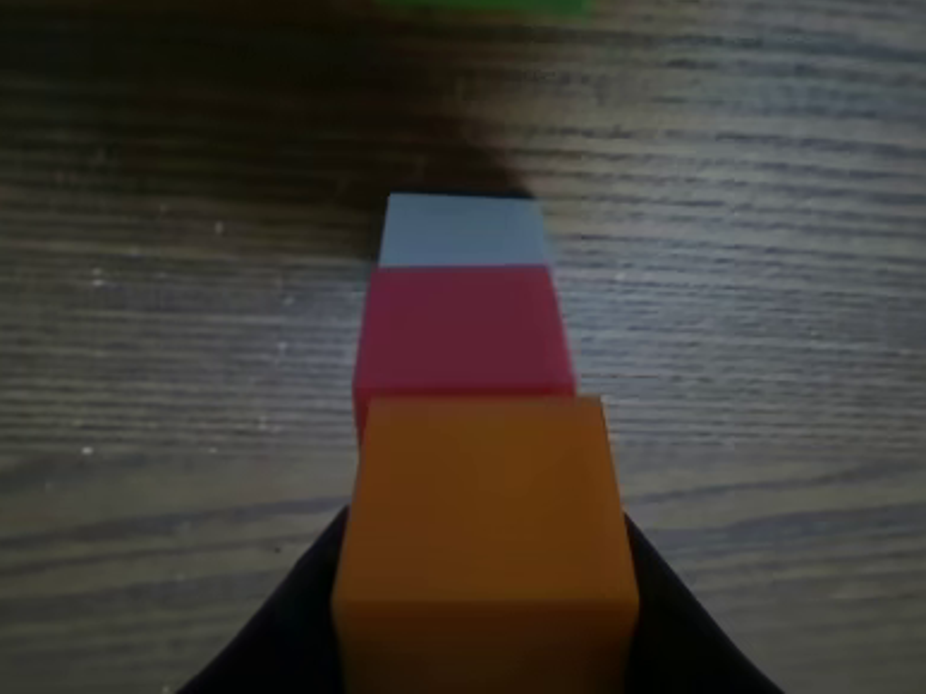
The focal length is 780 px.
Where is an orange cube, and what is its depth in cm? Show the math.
Location: (486, 587)
Edge pixels: (343, 545), (628, 545)
Span in pixels = 628 - 343 = 285 px
Actual span ≈ 2.6 cm
Depth = focal length · actual span / span in pixels = 780 · 2.6 / 285 = 7.1 cm
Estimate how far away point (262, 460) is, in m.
0.16
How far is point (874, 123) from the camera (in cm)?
13.0
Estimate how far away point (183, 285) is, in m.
0.14
